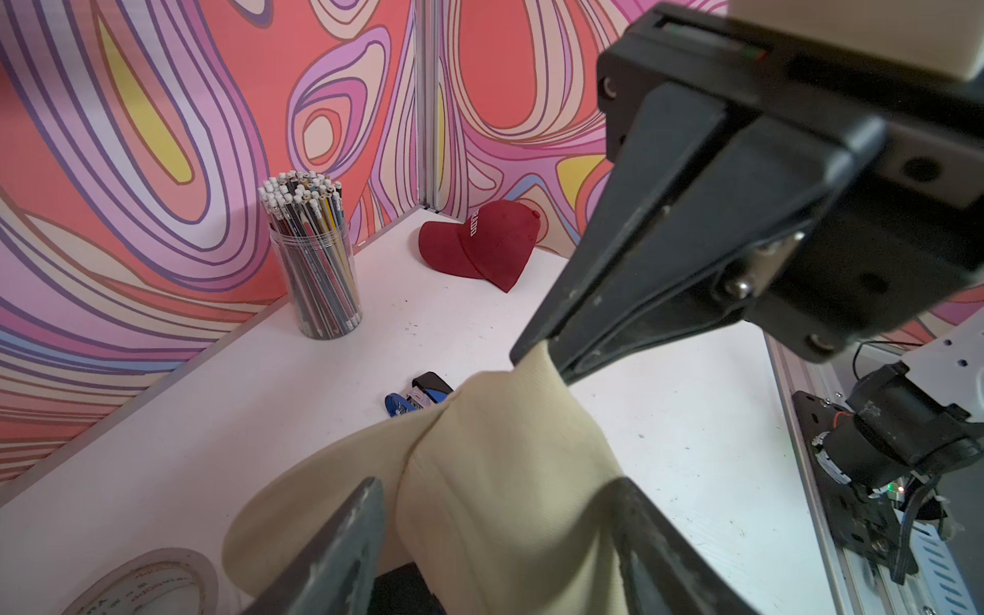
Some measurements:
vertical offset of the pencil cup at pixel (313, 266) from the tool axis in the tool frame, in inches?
Down by 2.3 in
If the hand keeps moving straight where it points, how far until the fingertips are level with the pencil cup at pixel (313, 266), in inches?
~12.4 in
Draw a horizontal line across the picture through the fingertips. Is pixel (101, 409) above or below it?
Above
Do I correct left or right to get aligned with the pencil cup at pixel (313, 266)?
Left
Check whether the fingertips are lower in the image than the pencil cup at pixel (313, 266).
Yes
